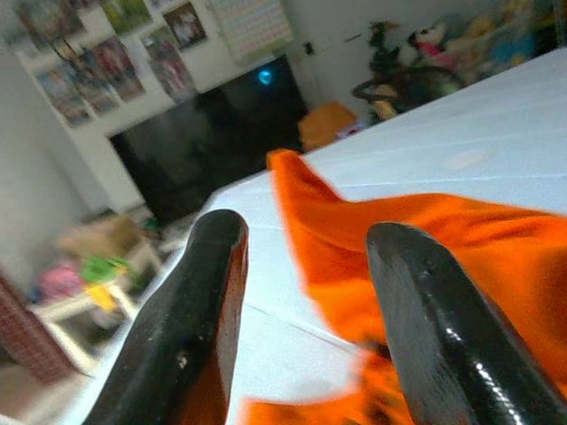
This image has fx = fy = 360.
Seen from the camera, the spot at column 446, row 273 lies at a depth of 68 mm.
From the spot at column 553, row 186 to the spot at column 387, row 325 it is 215 mm.
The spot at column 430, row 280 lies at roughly 67 mm from the camera.
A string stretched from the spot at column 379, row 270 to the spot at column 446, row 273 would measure 24 mm.
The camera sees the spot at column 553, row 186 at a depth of 234 mm.
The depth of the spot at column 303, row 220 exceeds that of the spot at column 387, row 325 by 115 mm.
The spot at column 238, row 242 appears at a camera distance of 81 mm.
